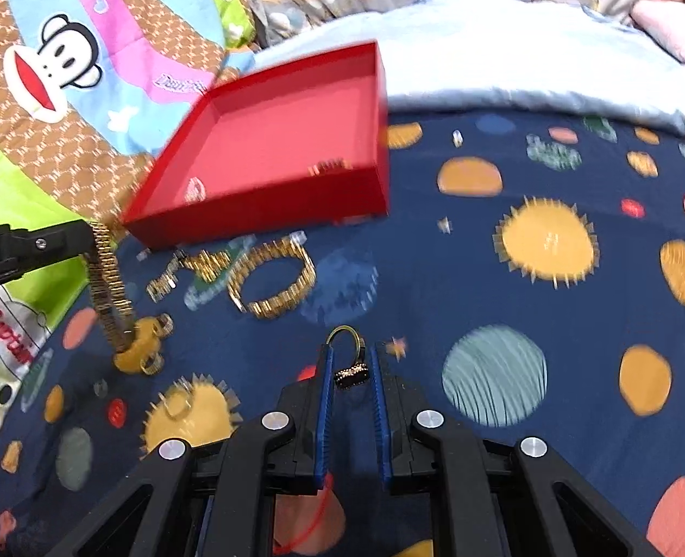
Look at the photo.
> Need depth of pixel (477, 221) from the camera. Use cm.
20.4 centimetres
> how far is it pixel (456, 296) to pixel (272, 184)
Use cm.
13.5 centimetres
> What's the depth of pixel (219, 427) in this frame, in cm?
15.5 centimetres
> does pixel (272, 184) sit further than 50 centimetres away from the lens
no
